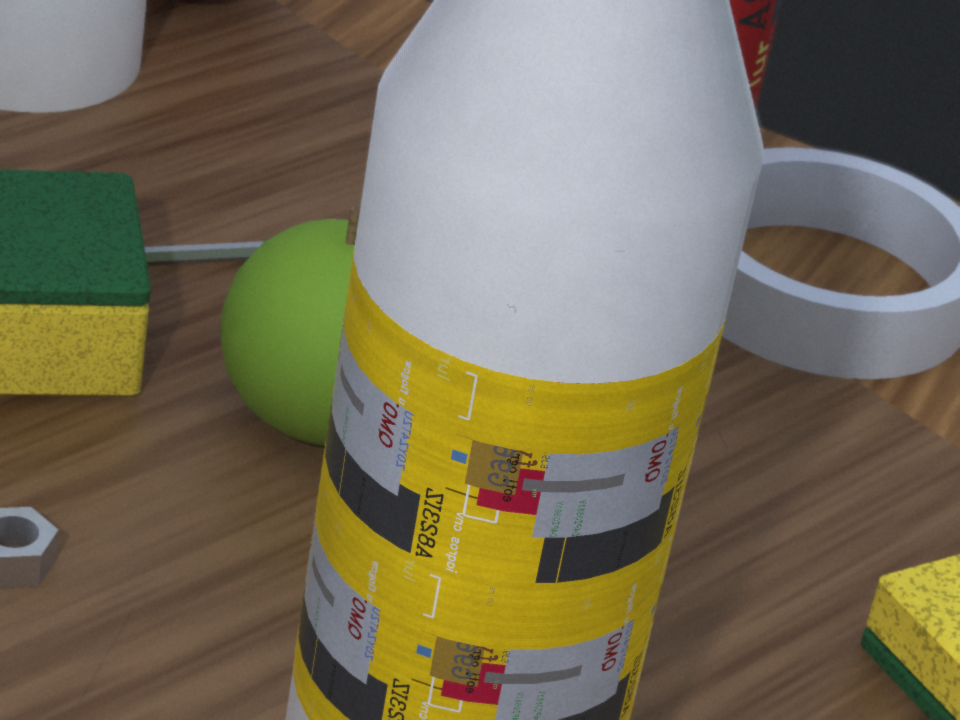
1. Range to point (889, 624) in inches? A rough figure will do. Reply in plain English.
It's about 28 in away.
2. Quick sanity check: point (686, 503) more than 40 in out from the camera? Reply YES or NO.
NO
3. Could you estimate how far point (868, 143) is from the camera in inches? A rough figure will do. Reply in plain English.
Estimated at 89 in.
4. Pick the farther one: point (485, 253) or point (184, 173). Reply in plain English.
That would be point (184, 173).
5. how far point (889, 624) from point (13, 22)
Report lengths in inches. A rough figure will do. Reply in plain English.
About 13 in, straight-line.
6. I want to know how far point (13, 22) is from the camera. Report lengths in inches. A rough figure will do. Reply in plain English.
34 in, roughly.
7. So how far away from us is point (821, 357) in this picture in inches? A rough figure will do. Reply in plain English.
Roughly 32 in.
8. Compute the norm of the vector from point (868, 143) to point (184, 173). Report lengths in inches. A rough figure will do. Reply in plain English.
Close to 57 in.
